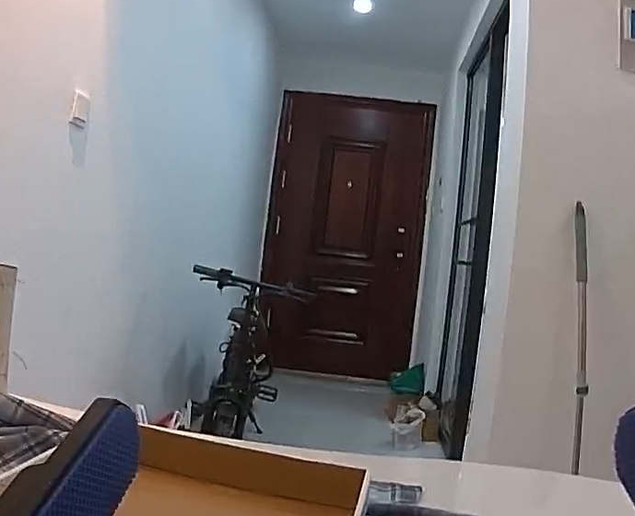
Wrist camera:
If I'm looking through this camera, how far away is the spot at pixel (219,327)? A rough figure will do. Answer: 3.4 m.
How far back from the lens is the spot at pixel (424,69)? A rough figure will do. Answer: 4.2 m.
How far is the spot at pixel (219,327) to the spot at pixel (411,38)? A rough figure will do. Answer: 2.3 m.
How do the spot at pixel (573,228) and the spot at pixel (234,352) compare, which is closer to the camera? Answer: The spot at pixel (573,228).
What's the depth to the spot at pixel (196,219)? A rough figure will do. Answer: 2.7 m.
